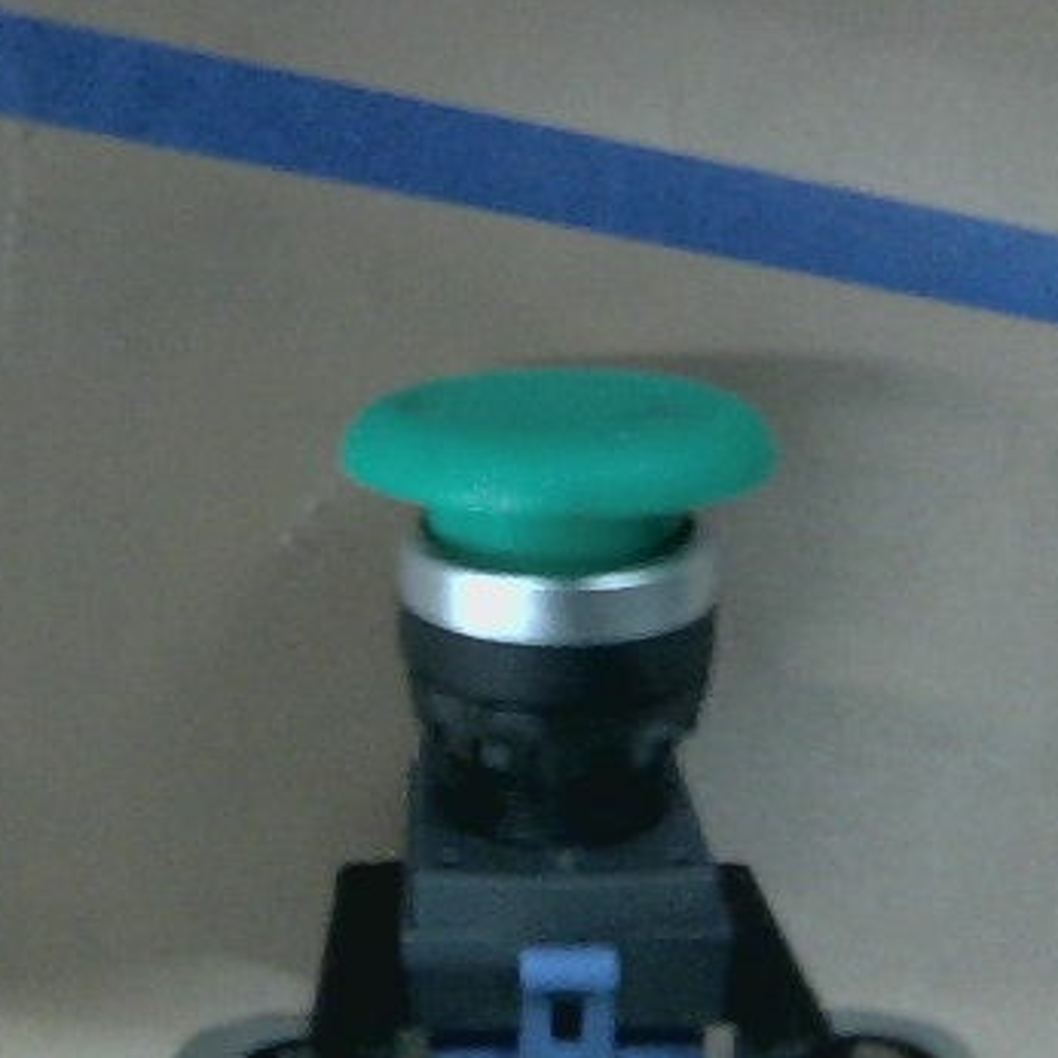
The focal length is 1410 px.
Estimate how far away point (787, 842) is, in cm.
17.0
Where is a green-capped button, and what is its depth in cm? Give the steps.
Pixel: (561, 472)
Opposite edges: (347, 470), (769, 470)
Size in the image = 769 - 347 = 422 px
Physical size ~ 4.1 cm
Depth = focal length * physical size / size in the image = 1410 * 4.1 / 422 = 13.7 cm
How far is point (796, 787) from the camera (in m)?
0.169
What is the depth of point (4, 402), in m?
0.144
